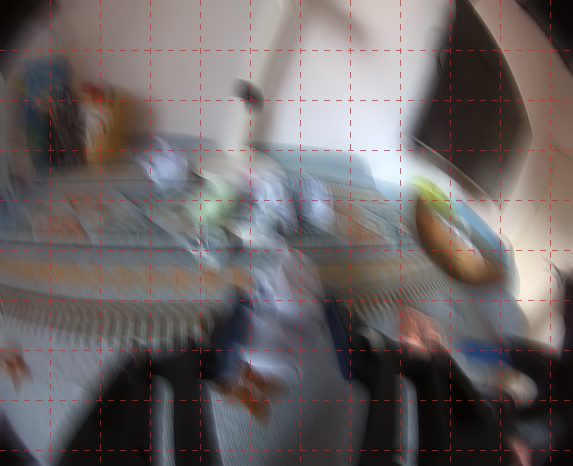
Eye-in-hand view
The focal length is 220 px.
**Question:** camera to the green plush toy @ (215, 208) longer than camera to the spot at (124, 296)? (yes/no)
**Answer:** yes

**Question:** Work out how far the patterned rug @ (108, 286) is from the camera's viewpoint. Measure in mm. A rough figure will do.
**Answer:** I'd estimate 133 mm.

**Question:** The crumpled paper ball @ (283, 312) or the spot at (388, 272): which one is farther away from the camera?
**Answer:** That's the spot at (388, 272).

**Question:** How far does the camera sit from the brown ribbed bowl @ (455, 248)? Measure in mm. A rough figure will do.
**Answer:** 236 mm.

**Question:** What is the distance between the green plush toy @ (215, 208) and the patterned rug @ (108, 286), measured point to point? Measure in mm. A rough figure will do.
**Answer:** It comes to 119 mm.

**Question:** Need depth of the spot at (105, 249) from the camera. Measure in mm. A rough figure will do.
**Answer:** I'd estimate 159 mm.

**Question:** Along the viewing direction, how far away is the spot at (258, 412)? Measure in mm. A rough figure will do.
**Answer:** It's about 106 mm away.

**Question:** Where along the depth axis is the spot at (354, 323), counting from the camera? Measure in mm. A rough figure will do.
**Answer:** Roughly 87 mm from the viewpoint.

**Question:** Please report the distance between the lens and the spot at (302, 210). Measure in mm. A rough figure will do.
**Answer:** About 262 mm.

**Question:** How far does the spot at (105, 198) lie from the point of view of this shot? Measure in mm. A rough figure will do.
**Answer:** The spot at (105, 198) sits about 209 mm away.

